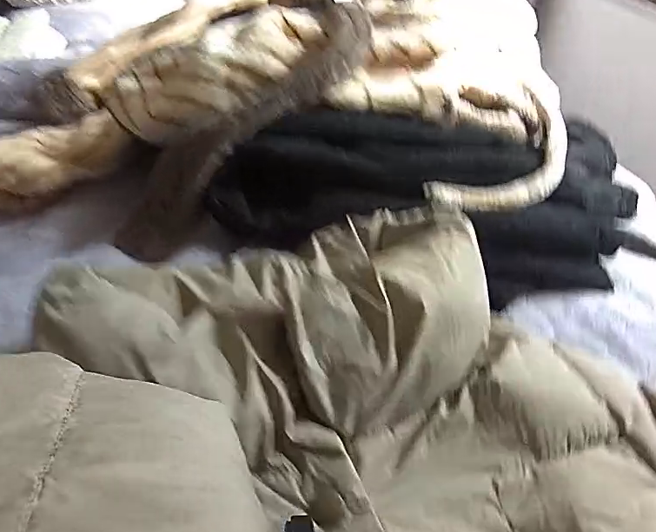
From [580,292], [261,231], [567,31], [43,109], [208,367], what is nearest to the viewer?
[208,367]

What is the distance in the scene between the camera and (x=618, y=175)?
645 mm

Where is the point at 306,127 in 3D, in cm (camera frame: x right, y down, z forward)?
(-1.5, -10.7, 40.0)

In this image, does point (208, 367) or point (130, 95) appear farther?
point (130, 95)

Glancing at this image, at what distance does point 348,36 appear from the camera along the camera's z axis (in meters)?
0.40

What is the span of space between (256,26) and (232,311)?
0.858 feet

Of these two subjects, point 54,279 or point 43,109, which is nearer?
point 54,279

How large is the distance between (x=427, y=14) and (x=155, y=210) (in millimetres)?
299

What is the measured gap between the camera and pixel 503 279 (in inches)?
16.86

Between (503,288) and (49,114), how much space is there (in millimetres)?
537

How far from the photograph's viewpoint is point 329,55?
1.299 ft

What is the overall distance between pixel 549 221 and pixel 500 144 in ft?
0.29

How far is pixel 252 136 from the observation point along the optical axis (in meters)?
0.38

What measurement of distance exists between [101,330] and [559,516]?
23.9cm

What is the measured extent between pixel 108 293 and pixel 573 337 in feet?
1.15

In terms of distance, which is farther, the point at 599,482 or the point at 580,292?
the point at 580,292

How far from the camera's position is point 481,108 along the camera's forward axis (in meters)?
0.51

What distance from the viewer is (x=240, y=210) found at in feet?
1.27

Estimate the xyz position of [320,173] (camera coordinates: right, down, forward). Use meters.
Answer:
(-0.005, -0.069, 0.395)

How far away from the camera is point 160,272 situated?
0.29m

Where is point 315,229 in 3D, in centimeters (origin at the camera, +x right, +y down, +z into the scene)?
(-0.8, -2.7, 39.2)

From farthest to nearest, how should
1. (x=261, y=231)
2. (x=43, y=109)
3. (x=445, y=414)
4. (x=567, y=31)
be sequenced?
1. (x=567, y=31)
2. (x=43, y=109)
3. (x=261, y=231)
4. (x=445, y=414)

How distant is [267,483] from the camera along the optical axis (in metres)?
0.22
